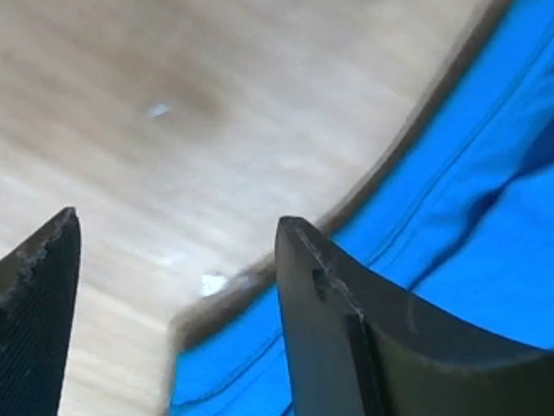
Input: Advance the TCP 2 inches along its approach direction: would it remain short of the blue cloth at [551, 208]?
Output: nope
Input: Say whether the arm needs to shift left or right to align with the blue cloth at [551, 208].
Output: right
